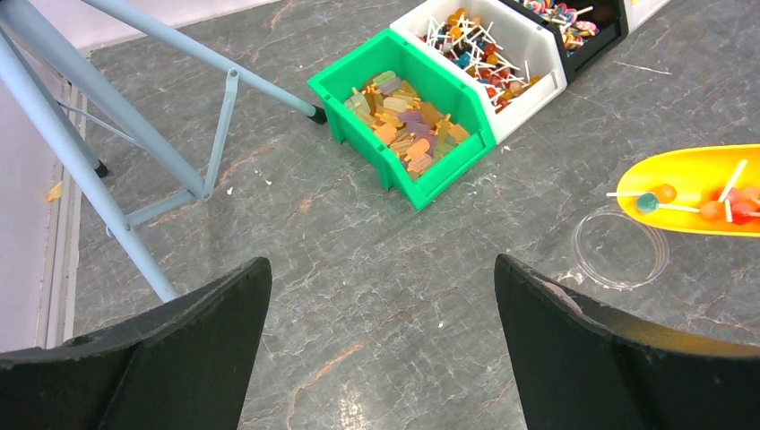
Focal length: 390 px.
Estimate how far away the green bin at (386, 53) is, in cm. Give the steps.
Real size: about 18.3 cm
Edge pixels: (346, 56), (462, 172)
Size in the image = sqrt((462 - 346)^2 + (172 - 56)^2) = 164 px
Distance from the camera = focal length * real size / size in the image = 390 * 18.3 / 164 = 43.5 cm
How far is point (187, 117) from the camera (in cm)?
51.6
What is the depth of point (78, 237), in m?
0.452
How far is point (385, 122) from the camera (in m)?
0.452
